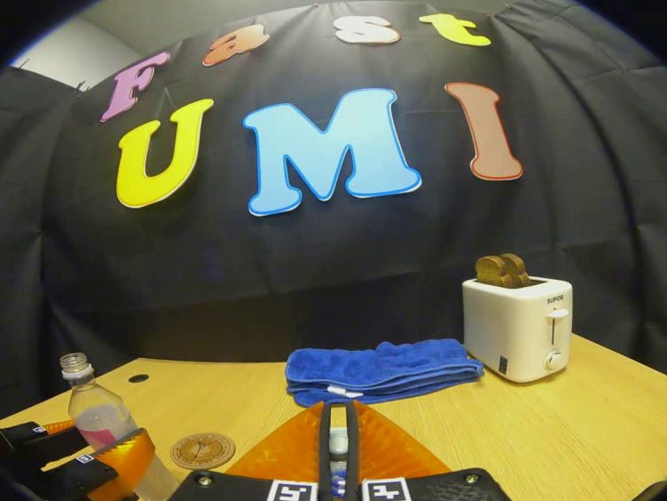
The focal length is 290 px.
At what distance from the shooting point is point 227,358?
622 mm

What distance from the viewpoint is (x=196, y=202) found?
63.6cm

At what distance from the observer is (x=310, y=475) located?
0.211 ft

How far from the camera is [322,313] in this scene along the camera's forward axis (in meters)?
0.60

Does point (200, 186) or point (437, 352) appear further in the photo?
point (200, 186)

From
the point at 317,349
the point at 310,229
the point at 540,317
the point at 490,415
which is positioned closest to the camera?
the point at 490,415

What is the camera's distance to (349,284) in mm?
596

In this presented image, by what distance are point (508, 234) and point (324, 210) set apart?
0.43m

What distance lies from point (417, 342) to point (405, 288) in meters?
0.13

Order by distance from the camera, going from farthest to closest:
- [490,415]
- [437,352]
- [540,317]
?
[437,352] > [540,317] > [490,415]

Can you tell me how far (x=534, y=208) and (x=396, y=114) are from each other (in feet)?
1.40

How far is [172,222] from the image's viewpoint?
2.090ft

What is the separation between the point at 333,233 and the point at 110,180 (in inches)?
27.73

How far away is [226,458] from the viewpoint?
232 mm

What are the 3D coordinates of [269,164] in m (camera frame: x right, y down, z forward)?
(-0.148, -0.229, 0.624)

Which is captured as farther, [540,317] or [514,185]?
[514,185]

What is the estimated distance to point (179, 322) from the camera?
629 mm

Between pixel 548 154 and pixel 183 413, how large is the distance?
1066 mm

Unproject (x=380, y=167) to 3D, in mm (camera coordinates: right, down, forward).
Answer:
(101, -209, 597)

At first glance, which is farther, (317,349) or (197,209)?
(197,209)

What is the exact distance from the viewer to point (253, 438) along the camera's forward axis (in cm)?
29.0

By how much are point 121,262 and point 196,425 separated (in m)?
0.57

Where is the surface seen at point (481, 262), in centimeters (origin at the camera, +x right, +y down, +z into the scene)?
(27.9, 1.9, 48.6)
